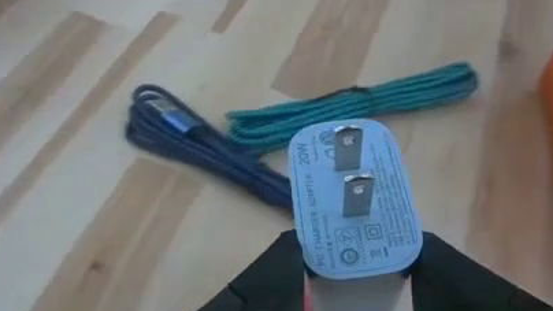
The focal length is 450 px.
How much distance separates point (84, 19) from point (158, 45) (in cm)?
4.7

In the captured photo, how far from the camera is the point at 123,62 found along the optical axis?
26.7 cm

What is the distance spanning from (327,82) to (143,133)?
11.4 cm

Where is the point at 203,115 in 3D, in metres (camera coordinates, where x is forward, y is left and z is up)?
(0.254, 0.040, 0.022)

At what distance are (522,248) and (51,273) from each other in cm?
23.5

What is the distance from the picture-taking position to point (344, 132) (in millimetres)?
103

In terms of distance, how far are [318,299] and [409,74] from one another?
218mm

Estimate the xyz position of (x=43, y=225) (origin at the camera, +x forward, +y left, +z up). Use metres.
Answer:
(0.212, 0.106, -0.032)

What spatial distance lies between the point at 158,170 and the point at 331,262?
0.156m

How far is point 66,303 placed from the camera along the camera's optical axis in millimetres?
195

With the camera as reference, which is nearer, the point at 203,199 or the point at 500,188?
the point at 203,199

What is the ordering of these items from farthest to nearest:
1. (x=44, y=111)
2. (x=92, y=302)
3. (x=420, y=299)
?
1. (x=44, y=111)
2. (x=92, y=302)
3. (x=420, y=299)

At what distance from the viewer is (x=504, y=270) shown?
22.3 cm

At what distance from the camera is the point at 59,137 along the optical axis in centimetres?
23.7

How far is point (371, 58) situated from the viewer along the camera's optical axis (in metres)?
0.294

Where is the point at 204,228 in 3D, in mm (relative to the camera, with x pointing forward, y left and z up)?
(219, 34, -35)

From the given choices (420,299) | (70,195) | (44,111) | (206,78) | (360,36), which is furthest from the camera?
(360,36)

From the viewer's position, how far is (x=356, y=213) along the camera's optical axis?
0.099 meters

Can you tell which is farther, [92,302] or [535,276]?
[535,276]

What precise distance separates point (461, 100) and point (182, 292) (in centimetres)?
20.7

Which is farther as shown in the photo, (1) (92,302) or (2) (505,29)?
(2) (505,29)

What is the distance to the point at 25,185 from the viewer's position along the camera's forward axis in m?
0.221

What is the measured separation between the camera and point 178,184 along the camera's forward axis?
0.230 m
